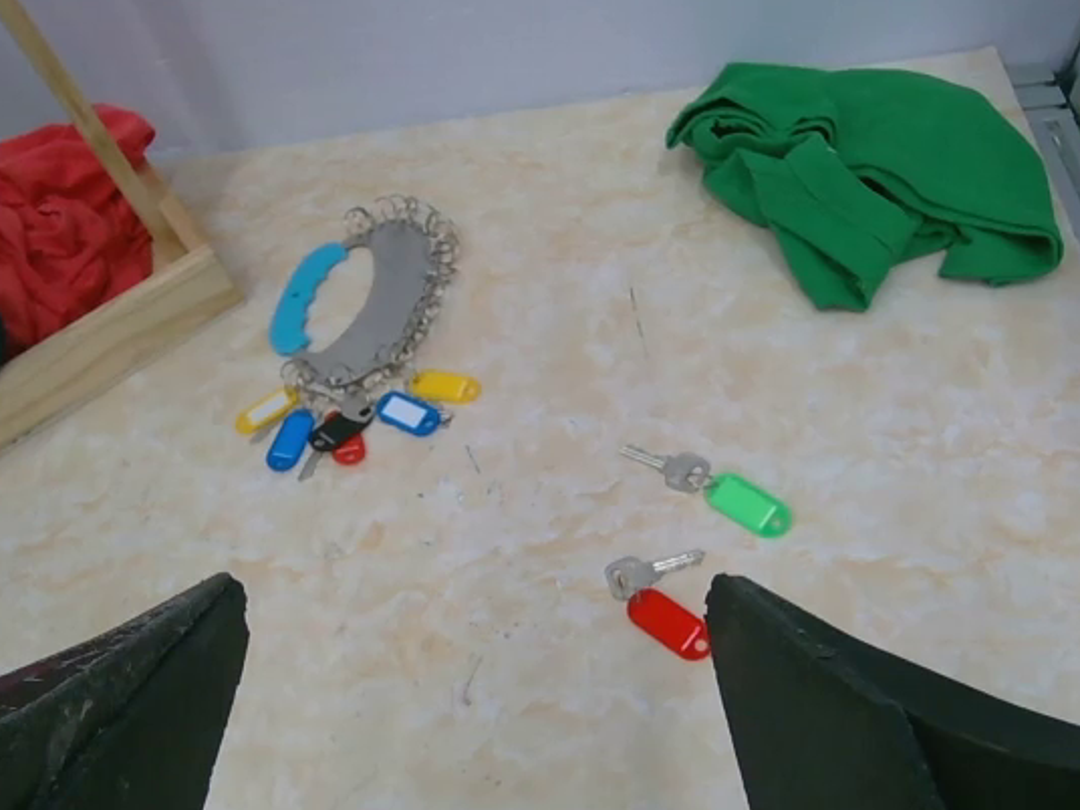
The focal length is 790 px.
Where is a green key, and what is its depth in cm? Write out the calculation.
Pixel: (732, 494)
Opposite edges: (713, 485), (788, 529)
Apparent size = √((788 - 713)² + (529 - 485)²) = 87 px
Physical size ≈ 4.6 cm
Depth = focal length × physical size / apparent size = 790 × 4.6 / 87 = 41.8 cm
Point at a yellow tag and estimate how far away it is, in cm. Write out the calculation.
Pixel: (450, 387)
Opposite edges: (410, 382), (480, 390)
Apparent size = √((480 - 410)² + (390 - 382)²) = 70 px
Physical size ≈ 4.9 cm
Depth = focal length × physical size / apparent size = 790 × 4.9 / 70 = 55.3 cm
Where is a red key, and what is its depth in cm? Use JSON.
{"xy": [651, 609], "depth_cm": 40.8}
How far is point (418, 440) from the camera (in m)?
0.51
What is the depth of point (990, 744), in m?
0.07
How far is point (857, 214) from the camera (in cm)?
48.3
